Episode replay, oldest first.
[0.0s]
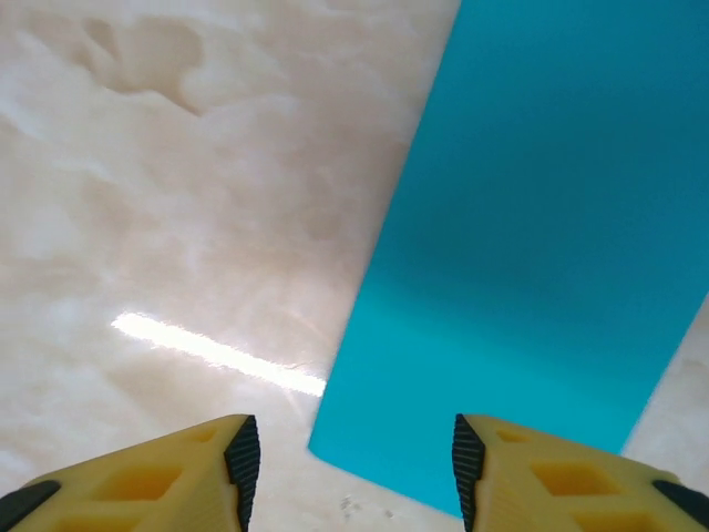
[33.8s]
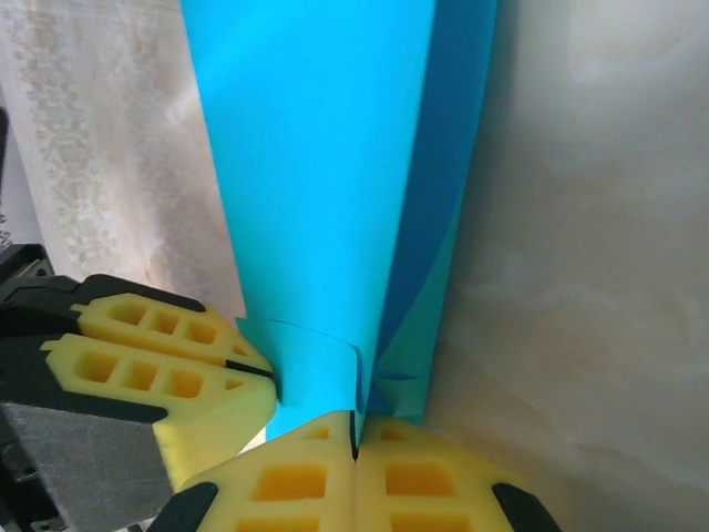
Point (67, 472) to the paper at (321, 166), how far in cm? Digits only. 10.5
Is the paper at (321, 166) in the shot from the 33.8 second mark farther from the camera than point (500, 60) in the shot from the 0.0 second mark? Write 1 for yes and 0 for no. 0
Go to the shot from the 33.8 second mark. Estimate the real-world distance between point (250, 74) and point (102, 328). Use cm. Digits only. 8.5
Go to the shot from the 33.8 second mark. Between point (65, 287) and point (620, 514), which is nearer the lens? point (620, 514)
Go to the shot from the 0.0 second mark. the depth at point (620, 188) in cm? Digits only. 14.1
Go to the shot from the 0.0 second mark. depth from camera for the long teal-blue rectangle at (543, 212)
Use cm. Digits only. 14.4
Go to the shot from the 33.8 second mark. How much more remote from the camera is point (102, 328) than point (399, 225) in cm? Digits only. 5.1
